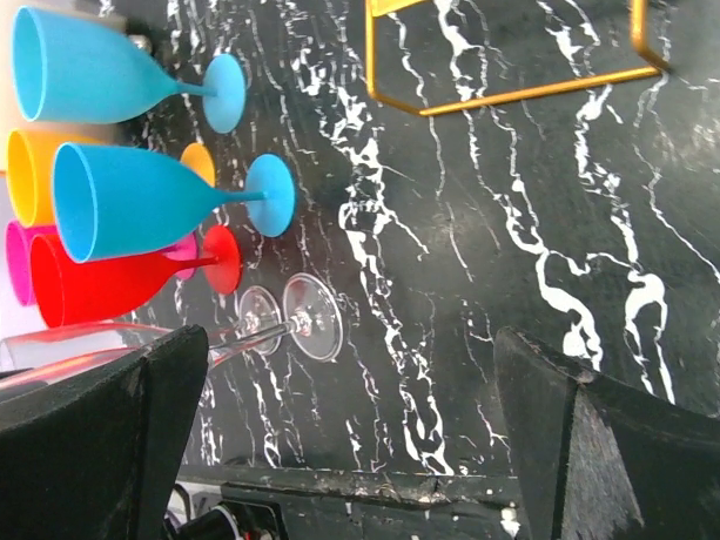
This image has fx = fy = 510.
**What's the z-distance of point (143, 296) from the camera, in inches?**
18.2

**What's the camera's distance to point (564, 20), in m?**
0.269

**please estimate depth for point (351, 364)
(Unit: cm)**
42.1

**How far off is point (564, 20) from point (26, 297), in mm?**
522

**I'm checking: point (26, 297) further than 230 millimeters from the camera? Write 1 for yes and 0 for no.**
1

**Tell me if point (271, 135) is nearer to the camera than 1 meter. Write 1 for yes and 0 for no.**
1

